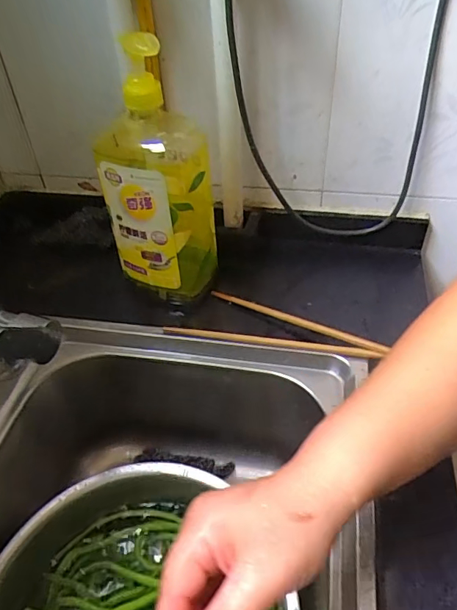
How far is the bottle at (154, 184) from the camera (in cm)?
51.1
